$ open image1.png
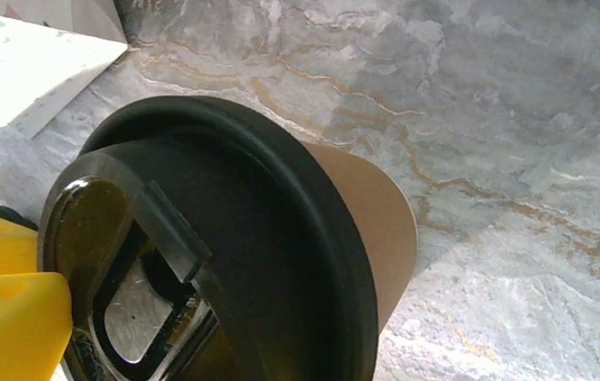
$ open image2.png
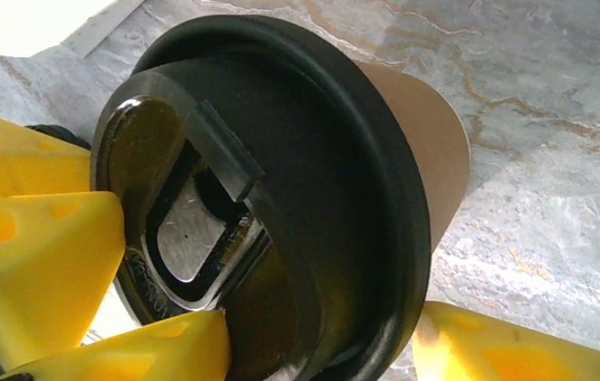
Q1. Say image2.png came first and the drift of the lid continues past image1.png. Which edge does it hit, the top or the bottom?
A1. the bottom

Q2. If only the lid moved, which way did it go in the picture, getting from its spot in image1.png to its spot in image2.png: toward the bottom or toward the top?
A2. toward the top

